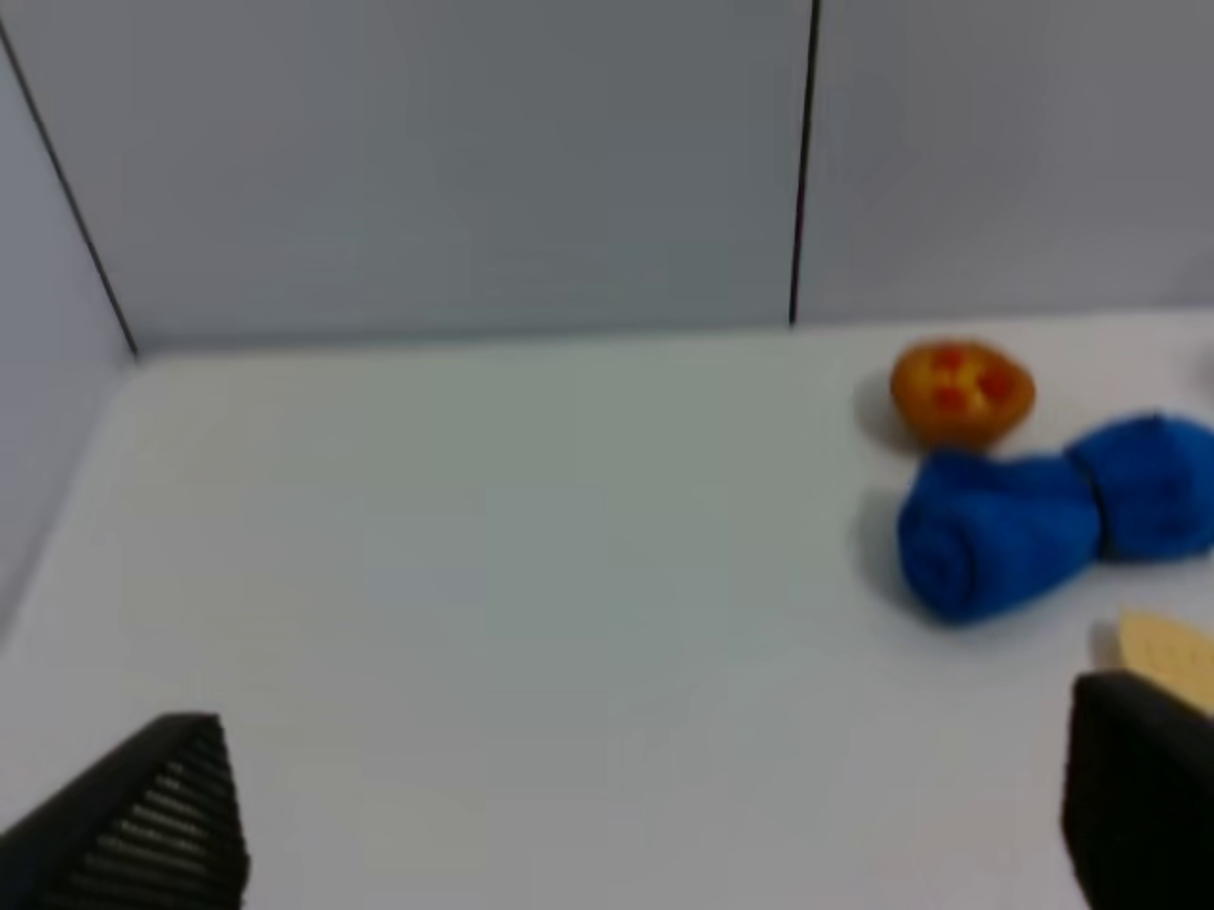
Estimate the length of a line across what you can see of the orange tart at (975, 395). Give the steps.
True size ≈ 6.8 cm
Edge pixels: (892, 395), (1034, 395)
Size in pixels = 1034 - 892 = 142 px
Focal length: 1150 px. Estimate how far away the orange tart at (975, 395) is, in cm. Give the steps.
Distance = focal length × true size / size in pixels = 1150 × 6.8 / 142 = 55.1 cm
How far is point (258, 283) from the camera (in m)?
0.66
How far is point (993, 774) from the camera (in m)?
0.46
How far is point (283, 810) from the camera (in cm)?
45.6
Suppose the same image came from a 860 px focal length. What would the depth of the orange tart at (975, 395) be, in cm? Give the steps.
Distance = focal length × true size / size in pixels = 860 × 6.8 / 142 = 41.2 cm
